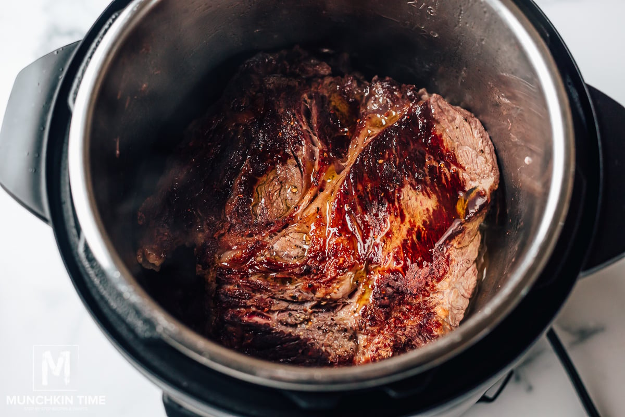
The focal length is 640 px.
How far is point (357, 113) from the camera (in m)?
0.383
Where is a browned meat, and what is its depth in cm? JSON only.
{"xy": [325, 213], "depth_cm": 36.1}
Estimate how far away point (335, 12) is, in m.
0.360
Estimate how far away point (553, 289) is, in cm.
29.0
